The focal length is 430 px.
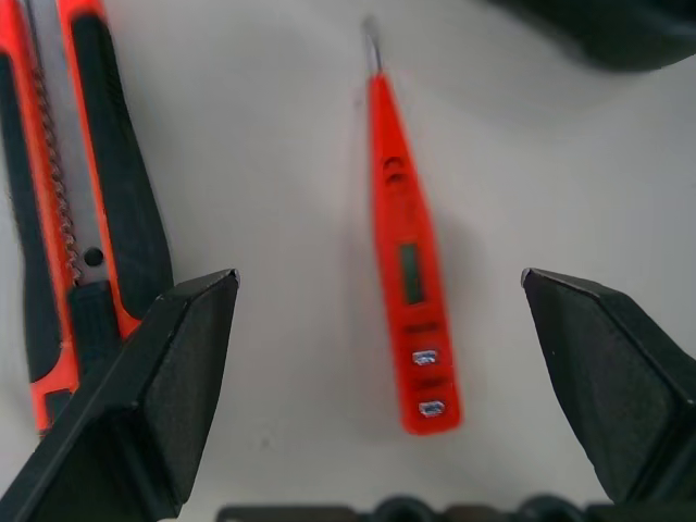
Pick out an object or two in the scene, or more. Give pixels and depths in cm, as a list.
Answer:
- small orange tester screwdriver [409, 261]: 12.0 cm

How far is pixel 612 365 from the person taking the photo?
0.070 m

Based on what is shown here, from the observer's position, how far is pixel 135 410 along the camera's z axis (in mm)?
57

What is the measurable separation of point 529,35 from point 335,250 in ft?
0.294

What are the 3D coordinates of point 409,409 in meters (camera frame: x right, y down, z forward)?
(0.017, 0.040, 0.118)

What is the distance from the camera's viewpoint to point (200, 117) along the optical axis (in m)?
0.130

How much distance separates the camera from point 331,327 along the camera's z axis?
12.9cm

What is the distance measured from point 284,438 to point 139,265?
0.062 meters

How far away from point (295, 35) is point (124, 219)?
7.4 centimetres

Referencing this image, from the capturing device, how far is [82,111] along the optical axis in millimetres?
116

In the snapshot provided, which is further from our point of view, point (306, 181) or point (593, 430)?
point (306, 181)

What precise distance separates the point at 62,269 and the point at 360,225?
83mm

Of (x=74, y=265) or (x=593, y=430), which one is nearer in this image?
(x=593, y=430)

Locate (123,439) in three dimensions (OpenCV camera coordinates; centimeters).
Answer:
(-3.1, 2.4, 5.9)

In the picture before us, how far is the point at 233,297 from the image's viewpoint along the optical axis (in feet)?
0.328

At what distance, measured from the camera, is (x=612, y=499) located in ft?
0.236

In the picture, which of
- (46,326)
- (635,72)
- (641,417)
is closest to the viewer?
(641,417)

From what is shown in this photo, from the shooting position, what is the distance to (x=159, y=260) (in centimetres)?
11.6
